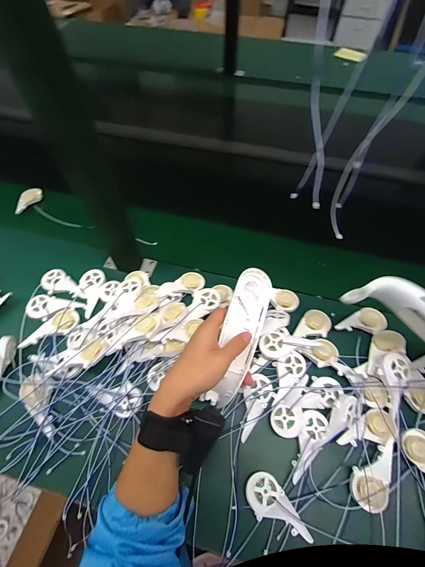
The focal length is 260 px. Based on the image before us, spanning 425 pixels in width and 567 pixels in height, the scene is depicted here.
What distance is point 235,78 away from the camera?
1.00m

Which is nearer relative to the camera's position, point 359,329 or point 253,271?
point 253,271

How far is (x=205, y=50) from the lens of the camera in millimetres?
1374

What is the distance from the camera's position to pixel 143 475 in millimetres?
291

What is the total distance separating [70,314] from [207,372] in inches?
11.94

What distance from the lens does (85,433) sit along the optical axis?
37.8 centimetres

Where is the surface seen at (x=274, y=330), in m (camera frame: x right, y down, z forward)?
(0.102, 0.077, 0.432)

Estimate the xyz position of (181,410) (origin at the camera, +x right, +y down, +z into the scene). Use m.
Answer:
(-0.035, 0.145, 0.301)

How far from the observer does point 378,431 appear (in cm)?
37.6

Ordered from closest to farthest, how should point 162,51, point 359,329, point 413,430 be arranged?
1. point 413,430
2. point 359,329
3. point 162,51

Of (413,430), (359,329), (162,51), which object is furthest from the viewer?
(162,51)

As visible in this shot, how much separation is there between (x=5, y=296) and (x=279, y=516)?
0.56 meters

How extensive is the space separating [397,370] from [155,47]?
1.77 m

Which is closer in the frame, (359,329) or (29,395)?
(29,395)

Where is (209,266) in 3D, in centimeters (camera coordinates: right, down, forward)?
(-0.8, -4.1, 62.7)

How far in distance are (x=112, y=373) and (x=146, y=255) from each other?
26.0cm

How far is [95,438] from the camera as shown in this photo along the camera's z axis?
371 mm

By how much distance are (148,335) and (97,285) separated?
0.542ft

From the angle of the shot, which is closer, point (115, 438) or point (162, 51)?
point (115, 438)

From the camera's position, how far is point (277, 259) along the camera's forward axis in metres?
0.61

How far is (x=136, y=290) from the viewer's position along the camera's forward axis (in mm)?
468

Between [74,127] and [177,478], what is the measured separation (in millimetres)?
419

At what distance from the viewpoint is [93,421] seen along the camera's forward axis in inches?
15.12
